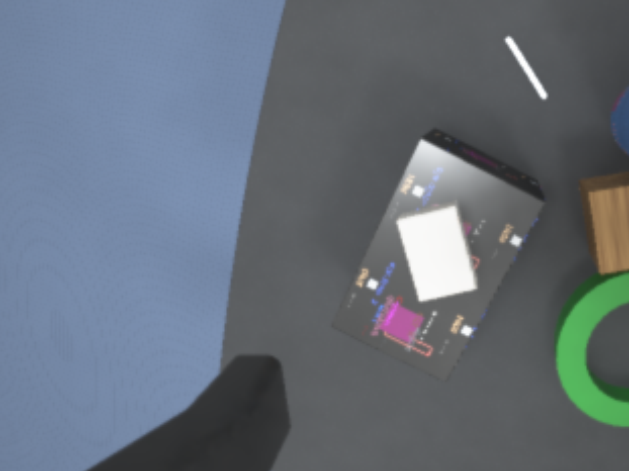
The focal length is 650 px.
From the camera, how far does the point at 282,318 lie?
46.4 cm

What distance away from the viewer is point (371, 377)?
0.457 m

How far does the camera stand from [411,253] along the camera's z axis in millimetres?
328

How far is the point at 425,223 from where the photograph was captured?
32.2cm

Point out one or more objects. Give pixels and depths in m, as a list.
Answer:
- block (437,251): 0.324 m
- box (490,241): 0.333 m

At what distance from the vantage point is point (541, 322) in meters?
0.413

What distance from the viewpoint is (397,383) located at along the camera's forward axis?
452 mm

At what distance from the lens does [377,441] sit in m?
0.469

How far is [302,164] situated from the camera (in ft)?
1.423
